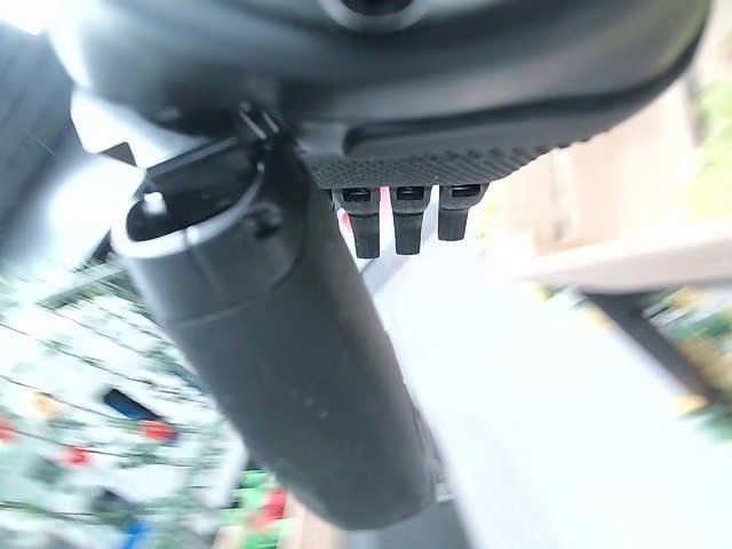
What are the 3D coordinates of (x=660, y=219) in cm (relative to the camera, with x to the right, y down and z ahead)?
(23.4, -5.1, 27.1)

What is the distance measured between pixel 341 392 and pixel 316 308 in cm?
1.9

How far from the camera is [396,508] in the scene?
8.9 centimetres

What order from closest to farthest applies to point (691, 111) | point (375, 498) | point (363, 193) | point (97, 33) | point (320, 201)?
point (97, 33), point (320, 201), point (375, 498), point (363, 193), point (691, 111)

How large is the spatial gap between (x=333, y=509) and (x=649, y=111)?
1.212 feet

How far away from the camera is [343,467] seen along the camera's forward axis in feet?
0.247

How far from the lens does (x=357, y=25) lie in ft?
0.135

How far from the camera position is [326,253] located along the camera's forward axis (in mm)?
61

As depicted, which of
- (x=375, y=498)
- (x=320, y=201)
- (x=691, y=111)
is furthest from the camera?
(x=691, y=111)

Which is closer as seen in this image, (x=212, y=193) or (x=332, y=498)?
(x=212, y=193)

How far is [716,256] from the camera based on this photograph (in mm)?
210

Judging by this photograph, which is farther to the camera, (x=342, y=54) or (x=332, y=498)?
(x=332, y=498)

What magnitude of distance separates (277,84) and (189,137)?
0.051 feet

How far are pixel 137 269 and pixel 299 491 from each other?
0.059 metres

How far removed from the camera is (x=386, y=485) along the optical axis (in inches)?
3.24

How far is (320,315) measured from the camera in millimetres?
62

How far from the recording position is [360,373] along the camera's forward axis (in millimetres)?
69

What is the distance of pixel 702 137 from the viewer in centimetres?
25.1

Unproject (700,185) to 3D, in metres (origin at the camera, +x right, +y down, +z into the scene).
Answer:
(0.248, -0.072, 0.252)

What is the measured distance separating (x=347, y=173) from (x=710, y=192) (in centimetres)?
30.5

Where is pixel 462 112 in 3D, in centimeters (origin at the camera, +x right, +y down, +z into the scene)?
(1.5, -2.6, 5.2)

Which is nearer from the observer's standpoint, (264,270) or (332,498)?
(264,270)

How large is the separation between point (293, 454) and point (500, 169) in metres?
0.077
